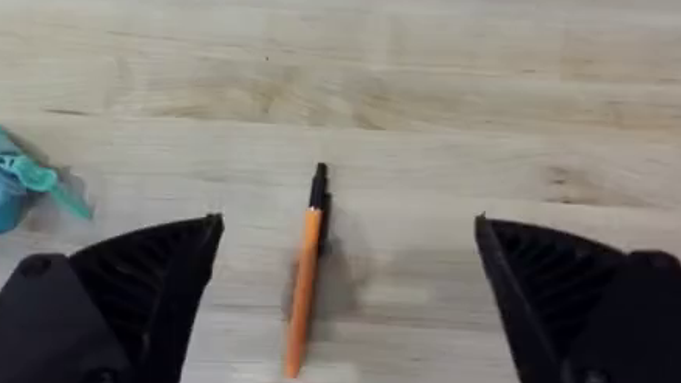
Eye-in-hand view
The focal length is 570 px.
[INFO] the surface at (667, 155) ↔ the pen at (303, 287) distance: 27 centimeters
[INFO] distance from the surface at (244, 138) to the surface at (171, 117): 6 centimeters
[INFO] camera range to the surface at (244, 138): 41 centimeters
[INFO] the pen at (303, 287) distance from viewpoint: 38 centimeters
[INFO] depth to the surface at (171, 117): 42 centimeters
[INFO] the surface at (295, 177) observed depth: 41 centimeters
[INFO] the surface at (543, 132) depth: 41 centimeters
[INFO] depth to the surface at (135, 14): 43 centimeters
